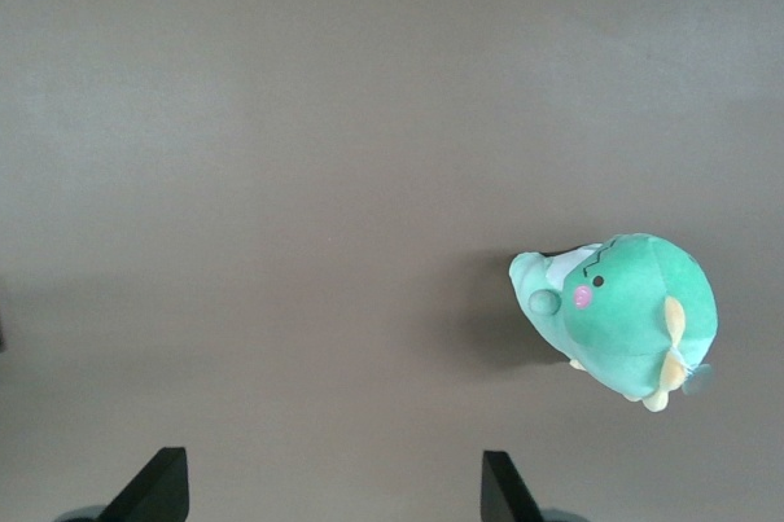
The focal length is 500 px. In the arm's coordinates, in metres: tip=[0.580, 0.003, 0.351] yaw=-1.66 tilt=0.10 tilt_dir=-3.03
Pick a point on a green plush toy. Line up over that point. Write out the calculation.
Green plush toy: pixel (623, 305)
Where the gripper would land: (351, 266)
Error right in the picture ≈ 0.194 m
Error up in the picture ≈ 0.000 m
Picture right, in the arm's axes = (cos(yaw), sin(yaw)) = (cos(-1.66), sin(-1.66)) = (-0.089, -0.996)
Picture up, in the arm's axes = (-sin(yaw), cos(yaw)) = (0.996, -0.089)
Move = error right × picture right + error up × picture up = 0.194 × (-0.089, -0.996) + 0.000 × (0.996, -0.089) = (-0.017, -0.193) m
Target = tip + move = (0.580, 0.003) + (-0.017, -0.193) = (0.563, -0.190) m
Length of the move = √((-0.017)² + (-0.193)²) = 0.194 m
Lined up to begin with (within 0.02 m)? 0.194 ≥ 0.02, so no
